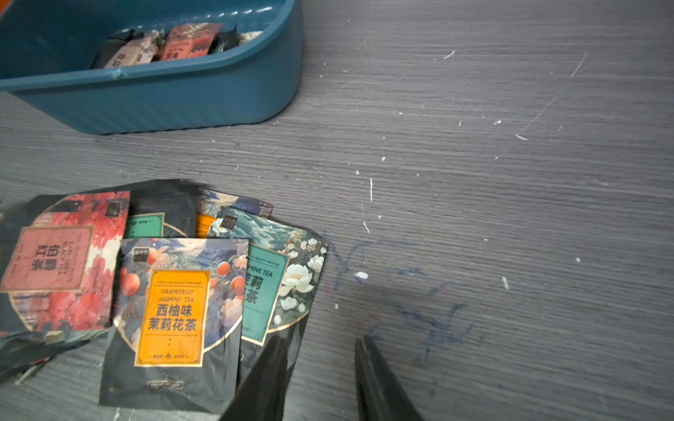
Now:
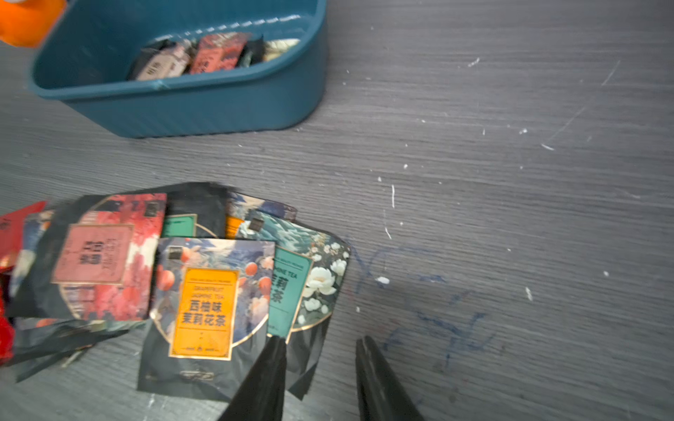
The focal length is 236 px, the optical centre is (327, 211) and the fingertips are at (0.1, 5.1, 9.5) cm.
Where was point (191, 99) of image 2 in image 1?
[156, 90]
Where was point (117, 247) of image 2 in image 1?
[75, 251]
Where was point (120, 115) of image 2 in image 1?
[79, 109]
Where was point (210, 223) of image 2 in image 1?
[179, 222]
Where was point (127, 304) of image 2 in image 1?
[87, 312]
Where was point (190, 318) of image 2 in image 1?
[158, 323]
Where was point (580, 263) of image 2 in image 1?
[554, 251]
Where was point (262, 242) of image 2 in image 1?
[235, 240]
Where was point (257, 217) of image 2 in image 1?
[230, 214]
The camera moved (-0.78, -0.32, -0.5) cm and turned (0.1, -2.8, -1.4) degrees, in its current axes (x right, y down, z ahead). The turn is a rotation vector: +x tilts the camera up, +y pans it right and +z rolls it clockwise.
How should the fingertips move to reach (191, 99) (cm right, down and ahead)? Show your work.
In image 1: (156, 90)
Lens distortion: small
With the camera's turn undone = (156, 90) rotated by (-0.1, 2.8, 1.4) degrees = (176, 91)
Shift in x = 176 − 191 = -15 px
Pixels from centre = 176 − 327 = -151 px
Depth = (focal length × move right − pixels from centre × move ahead) / shift = (236 × (-0.78) − (-151) × (-0.5)) / (-15) = (-184.08 − 75.5) / (-15) = -259.58 / (-15) = 17.3 cm
Right of the camera ≈ -10.0 cm
Down from the camera ≈ -7.7 cm
Offset = (right, down, depth) − fingertips = (-10.0, -7.7, 17.3) − (0.1, 5.1, 9.5) = (-10.1, -12.8, 7.8) cm
Between the fingers? no
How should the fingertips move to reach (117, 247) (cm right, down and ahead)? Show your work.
In image 1: (75, 251)
Lens distortion: small
With the camera's turn undone = (75, 251) rotated by (-0.1, 2.8, 1.4) degrees = (98, 244)
Shift in x = 98 − 117 = -19 px
Pixels from centre = 98 − 327 = -229 px
Depth = (focal length × move right − pixels from centre × move ahead) / shift = (236 × (-0.78) − (-229) × (-0.5)) / (-19) = (-184.08 − 114.5) / (-19) = -298.58 / (-19) = 15.7 cm
Right of the camera ≈ -14.0 cm
Down from the camera ≈ 2.2 cm
Offset = (right, down, depth) − fingertips = (-14.0, 2.2, 15.7) − (0.1, 5.1, 9.5) = (-14.1, -2.9, 6.2) cm
Between the fingers? no
